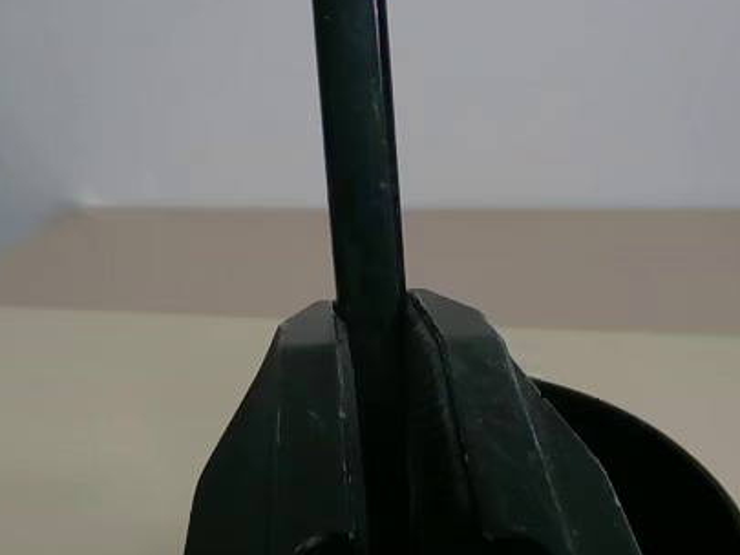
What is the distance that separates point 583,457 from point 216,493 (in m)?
0.033

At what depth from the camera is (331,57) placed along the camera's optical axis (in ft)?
0.294

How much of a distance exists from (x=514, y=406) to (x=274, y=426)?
23mm

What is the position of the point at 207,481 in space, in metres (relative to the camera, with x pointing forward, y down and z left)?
(0.064, 0.018, 0.015)

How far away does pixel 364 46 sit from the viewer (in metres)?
0.089

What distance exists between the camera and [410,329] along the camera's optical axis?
0.087m

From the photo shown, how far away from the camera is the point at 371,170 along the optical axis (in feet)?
0.297

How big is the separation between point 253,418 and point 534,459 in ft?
0.085

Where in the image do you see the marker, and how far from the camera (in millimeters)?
(351, 125), 90 millimeters

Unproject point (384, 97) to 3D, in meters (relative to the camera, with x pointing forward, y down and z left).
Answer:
(0.091, -0.023, -0.002)

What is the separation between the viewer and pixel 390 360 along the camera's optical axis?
0.091m

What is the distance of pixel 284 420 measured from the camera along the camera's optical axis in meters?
0.068

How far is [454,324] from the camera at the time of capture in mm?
83

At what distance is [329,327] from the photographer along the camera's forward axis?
0.278 ft

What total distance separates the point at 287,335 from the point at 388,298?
15 millimetres
